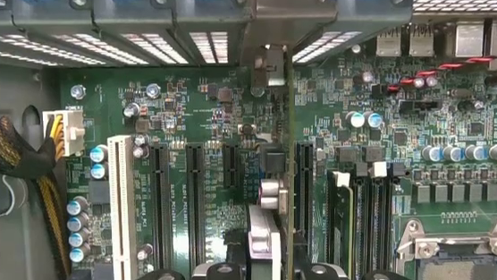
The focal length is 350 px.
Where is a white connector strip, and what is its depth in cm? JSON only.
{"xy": [120, 145], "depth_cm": 18.5}
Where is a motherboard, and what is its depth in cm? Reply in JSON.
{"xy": [411, 183], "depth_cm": 20.6}
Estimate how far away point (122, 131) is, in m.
0.198
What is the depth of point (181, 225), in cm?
20.3
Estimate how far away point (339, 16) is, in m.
0.092
